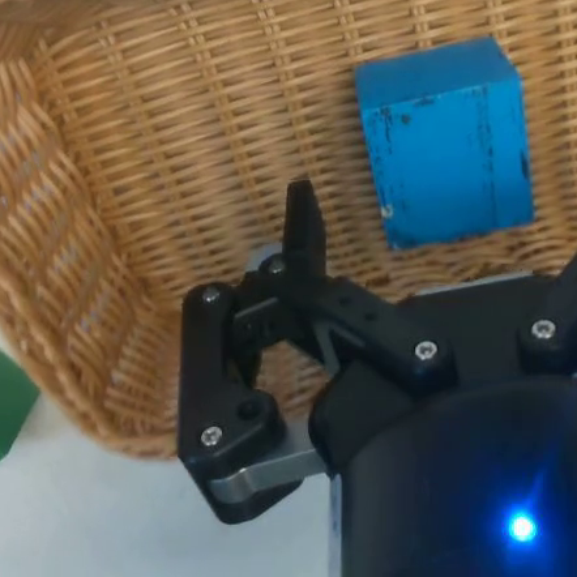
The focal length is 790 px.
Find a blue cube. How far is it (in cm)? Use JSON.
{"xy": [447, 144], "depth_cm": 24.9}
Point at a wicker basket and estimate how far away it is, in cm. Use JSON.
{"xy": [120, 159], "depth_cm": 30.5}
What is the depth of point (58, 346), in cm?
29.1
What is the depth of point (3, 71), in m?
0.275
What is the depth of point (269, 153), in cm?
30.4
